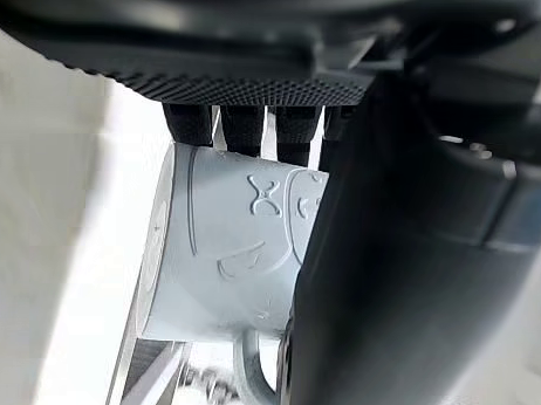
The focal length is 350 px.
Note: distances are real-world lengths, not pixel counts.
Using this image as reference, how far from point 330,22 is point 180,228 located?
0.264 feet

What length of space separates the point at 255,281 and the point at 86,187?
0.097 m

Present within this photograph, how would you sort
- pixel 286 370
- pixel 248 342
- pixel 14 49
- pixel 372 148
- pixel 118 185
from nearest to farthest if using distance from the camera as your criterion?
pixel 372 148, pixel 286 370, pixel 248 342, pixel 14 49, pixel 118 185

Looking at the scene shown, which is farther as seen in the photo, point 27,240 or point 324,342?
point 27,240

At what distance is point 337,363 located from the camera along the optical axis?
65 mm

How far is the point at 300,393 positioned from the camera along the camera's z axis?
7.5cm

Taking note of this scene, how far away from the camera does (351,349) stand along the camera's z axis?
62mm

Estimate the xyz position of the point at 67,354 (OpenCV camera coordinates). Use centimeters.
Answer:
(-10.4, 7.7, 17.7)

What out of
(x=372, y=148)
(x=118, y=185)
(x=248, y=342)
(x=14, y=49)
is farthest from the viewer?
(x=118, y=185)

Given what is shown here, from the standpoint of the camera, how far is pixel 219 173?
122 mm

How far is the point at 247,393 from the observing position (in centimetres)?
10.2

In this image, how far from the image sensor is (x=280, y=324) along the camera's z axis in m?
0.110

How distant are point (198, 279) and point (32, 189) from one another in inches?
3.90

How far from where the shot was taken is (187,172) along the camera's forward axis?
11.9 centimetres

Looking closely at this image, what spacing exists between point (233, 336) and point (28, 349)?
0.110m

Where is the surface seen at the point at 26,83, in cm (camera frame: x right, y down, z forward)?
(-10.6, -5.2, 15.3)

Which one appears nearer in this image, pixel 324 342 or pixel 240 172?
pixel 324 342

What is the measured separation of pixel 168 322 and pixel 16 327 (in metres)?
0.096

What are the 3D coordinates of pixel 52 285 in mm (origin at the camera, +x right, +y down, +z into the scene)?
(-99, 37, 157)

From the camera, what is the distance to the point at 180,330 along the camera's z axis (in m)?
0.111

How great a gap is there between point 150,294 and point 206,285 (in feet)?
0.058

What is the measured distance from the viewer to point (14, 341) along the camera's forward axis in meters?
0.156

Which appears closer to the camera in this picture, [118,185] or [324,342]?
[324,342]
